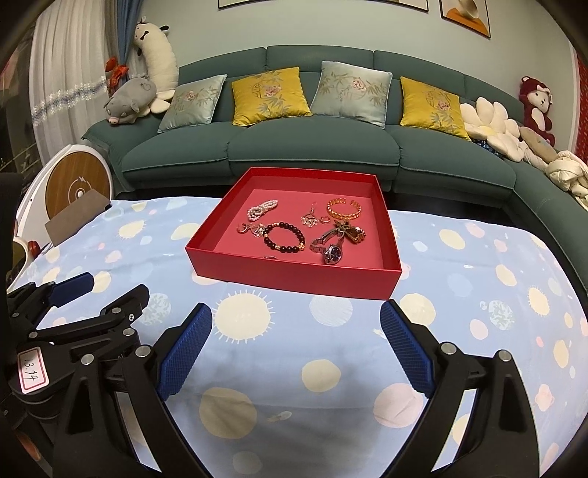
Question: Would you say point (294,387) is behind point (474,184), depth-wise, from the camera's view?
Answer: no

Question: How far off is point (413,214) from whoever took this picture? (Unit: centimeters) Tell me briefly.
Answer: Point (413,214) sits about 36.8 cm away.

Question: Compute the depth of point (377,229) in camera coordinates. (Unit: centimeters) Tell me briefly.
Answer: Looks like 33.5 cm.

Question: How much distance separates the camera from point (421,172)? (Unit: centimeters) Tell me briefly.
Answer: About 77.1 cm from the camera.

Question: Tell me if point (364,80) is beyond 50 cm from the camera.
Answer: yes

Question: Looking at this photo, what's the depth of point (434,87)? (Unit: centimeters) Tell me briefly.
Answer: Looks like 93.7 cm.

